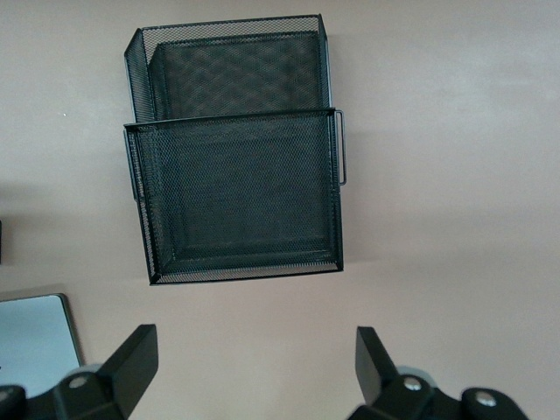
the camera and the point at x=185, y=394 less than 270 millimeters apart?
No.
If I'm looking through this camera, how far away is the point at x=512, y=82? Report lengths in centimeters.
I'd say 53.6 centimeters.
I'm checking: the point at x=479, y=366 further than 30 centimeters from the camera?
Yes.
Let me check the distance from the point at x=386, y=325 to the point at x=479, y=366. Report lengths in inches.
About 7.8 inches.
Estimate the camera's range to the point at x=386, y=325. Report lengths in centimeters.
It's about 60.9 centimeters away.
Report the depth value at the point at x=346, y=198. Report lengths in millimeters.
It's roughly 567 millimeters from the lens.
